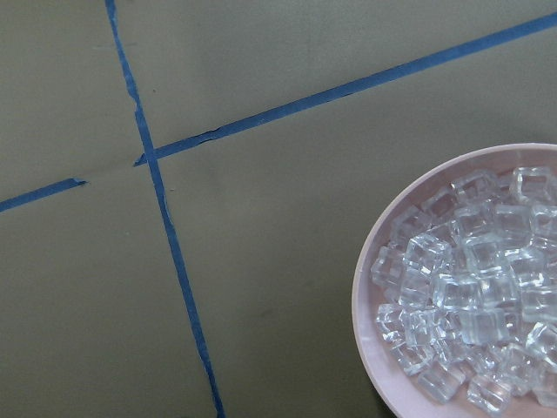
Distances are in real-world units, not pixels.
distance from the spot at pixel (266,82) to the spot at pixel (459,198) is roughly 19 centimeters
distance from the spot at pixel (32,321) to the spot at pixel (321,294) is roughly 30 centimeters
distance from the spot at pixel (506,269) to the spot at pixel (132,158) is roughly 33 centimeters
The range from the camera to the spot at pixel (132,158) is 39 centimeters.
